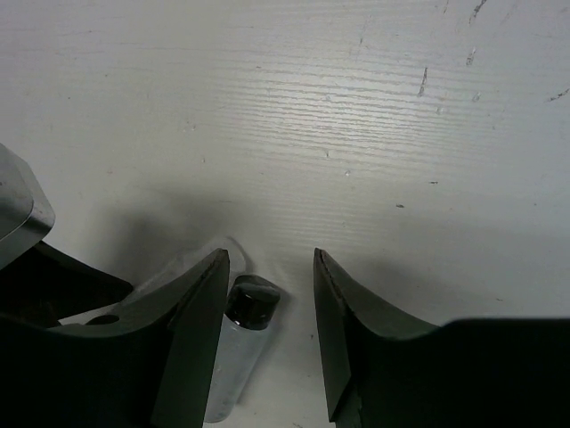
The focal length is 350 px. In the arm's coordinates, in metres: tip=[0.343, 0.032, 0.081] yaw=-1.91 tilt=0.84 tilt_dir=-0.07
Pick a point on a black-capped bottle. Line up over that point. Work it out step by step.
Black-capped bottle: at (233, 352)
Where the gripper would land: (307, 237)
Gap right in the image ≈ -0.037 m
Gap up in the image ≈ -0.066 m
Image right, in the arm's axes = (cos(yaw), sin(yaw)) = (cos(-1.91), sin(-1.91)) = (-0.333, -0.943)
Image up, in the arm's axes = (-sin(yaw), cos(yaw)) = (0.943, -0.333)
Move = gap right × image right + gap up × image up = -0.037 × (-0.333, -0.943) + (-0.066) × (0.943, -0.333) = (-0.050, 0.057) m
Target = tip + move = (0.343, 0.032) + (-0.050, 0.057) = (0.293, 0.089) m
Length of the move = √((-0.050)² + 0.057²) = 0.076 m
Lined up before the move (within 0.02 m)? 0.076 ≥ 0.02, so no
